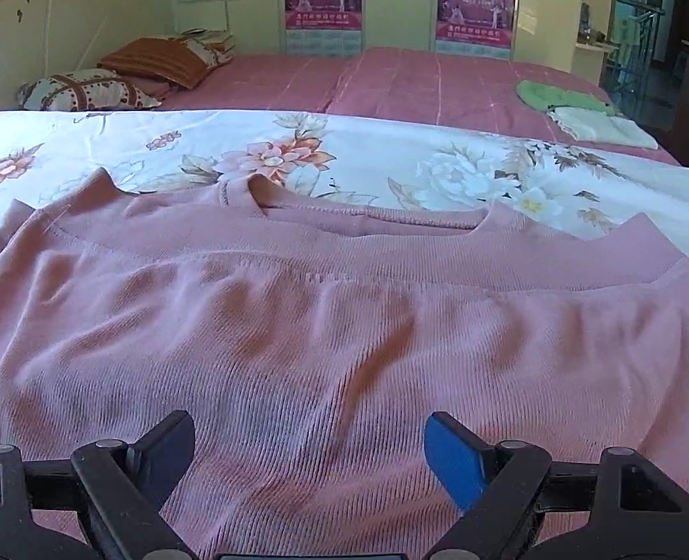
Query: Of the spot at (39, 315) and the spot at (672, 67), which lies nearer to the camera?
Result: the spot at (39, 315)
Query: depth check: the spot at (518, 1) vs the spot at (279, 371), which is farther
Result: the spot at (518, 1)
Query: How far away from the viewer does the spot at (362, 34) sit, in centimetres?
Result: 216.6 cm
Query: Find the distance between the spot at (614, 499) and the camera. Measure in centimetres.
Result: 6.7 cm
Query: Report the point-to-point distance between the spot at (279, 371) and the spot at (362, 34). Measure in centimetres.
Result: 232.5 cm
